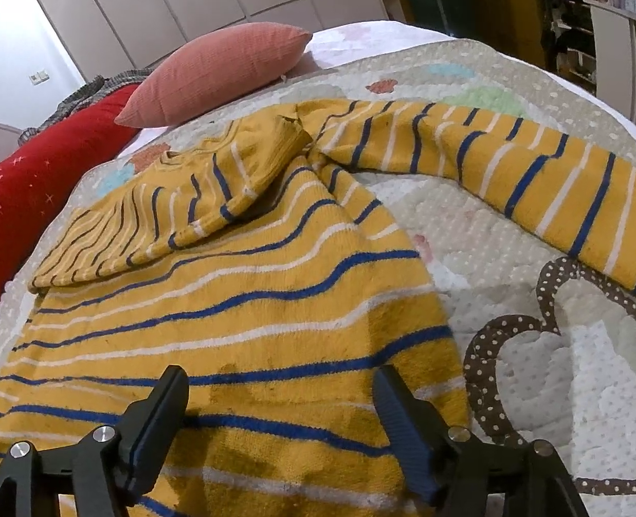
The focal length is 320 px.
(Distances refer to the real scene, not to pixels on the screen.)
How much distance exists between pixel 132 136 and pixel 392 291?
0.99 meters

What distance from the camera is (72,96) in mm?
845

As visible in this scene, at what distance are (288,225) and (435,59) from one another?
0.41m

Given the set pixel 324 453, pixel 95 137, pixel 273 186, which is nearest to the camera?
pixel 324 453

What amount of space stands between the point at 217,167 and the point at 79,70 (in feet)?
8.45

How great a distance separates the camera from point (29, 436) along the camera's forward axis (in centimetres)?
11.9

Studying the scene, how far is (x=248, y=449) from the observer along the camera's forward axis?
0.09m

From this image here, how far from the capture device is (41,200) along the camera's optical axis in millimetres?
452

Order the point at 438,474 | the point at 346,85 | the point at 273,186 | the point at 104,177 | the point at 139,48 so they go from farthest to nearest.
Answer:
the point at 139,48, the point at 104,177, the point at 346,85, the point at 273,186, the point at 438,474

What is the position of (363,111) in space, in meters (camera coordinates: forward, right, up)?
(0.288, 0.048, 0.146)

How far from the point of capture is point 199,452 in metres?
0.09

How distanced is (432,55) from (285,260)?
46.3 centimetres

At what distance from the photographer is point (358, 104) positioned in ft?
1.00

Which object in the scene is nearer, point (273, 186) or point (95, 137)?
point (273, 186)

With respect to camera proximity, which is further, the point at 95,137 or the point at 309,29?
the point at 309,29

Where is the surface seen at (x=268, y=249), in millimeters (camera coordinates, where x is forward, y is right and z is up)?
(182, -29, 5)

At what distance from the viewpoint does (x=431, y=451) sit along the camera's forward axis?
0.06 meters

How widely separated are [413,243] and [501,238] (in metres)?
0.05

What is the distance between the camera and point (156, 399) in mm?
81

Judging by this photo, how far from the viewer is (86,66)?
5.129ft

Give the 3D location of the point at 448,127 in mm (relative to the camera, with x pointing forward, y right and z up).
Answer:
(175, 83, 83)

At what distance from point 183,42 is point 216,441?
2.34 m

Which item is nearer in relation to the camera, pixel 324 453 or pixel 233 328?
pixel 324 453
